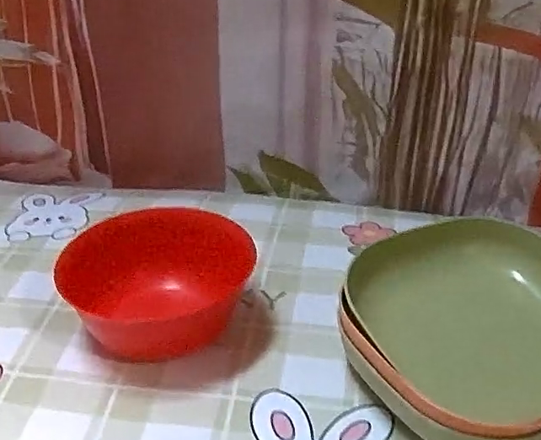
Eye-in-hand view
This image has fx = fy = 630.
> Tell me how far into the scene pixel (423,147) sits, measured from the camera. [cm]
52.1 cm.
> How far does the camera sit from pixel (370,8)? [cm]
45.8 cm.
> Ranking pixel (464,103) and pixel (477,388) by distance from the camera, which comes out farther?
Pixel (464,103).
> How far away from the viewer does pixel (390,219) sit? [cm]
49.1 cm.
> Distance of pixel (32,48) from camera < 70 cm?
Yes.
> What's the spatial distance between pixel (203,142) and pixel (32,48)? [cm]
17.2 cm.
